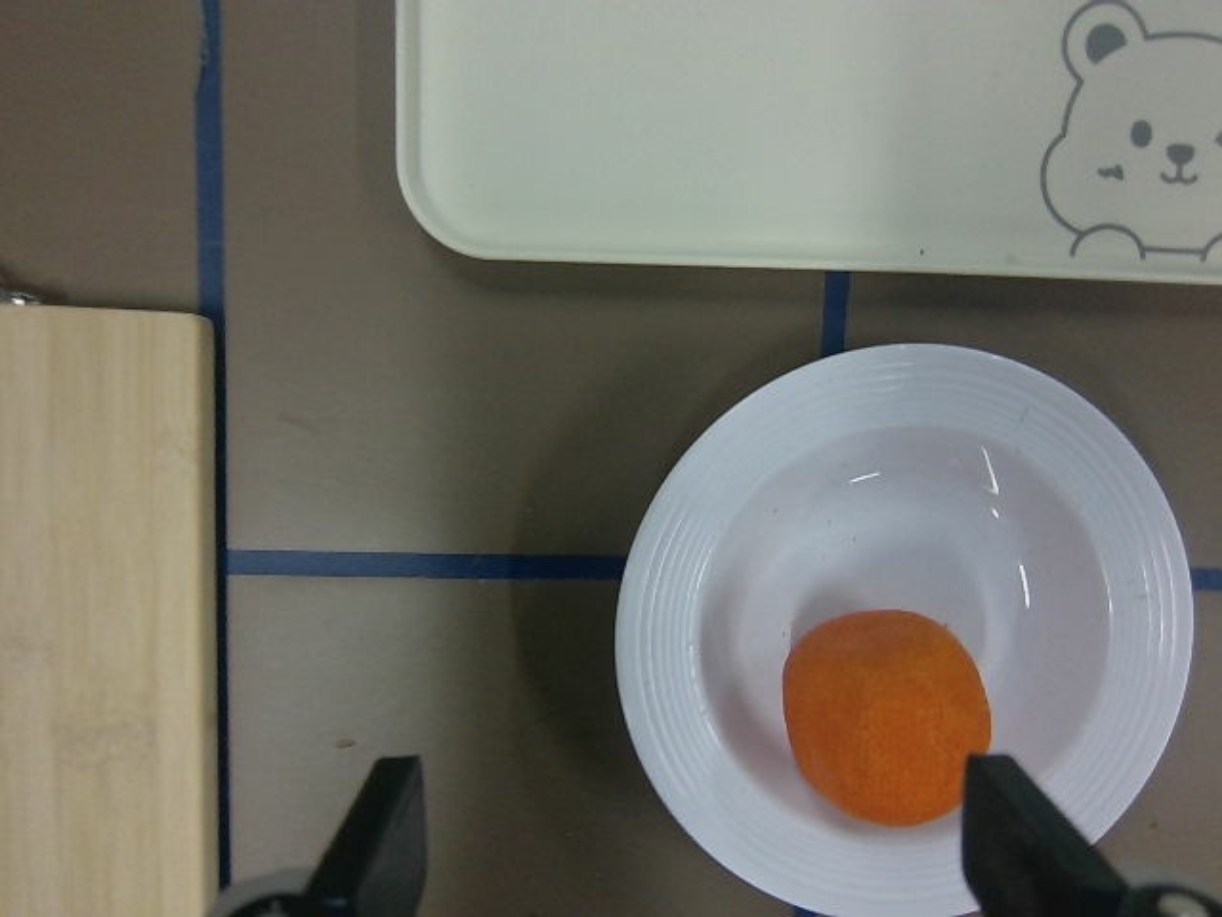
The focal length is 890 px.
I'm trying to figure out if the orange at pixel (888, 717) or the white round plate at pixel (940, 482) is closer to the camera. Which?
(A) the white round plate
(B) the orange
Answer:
B
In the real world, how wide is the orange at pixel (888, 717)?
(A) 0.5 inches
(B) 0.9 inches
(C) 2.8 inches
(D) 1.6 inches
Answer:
C
